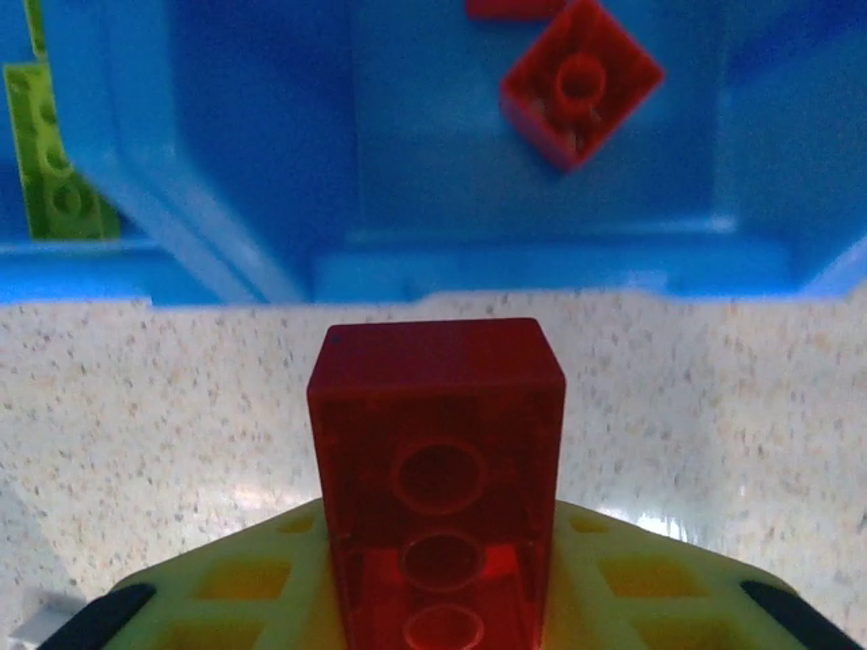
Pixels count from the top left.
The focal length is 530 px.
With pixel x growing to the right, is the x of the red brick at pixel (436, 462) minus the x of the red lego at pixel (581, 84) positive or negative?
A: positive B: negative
B: negative
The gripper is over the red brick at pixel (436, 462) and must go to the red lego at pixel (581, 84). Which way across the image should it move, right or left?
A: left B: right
B: right
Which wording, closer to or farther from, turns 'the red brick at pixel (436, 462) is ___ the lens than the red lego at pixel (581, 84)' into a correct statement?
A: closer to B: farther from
A: closer to
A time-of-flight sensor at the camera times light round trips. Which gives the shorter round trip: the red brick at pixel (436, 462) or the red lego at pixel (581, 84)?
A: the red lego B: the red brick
B: the red brick
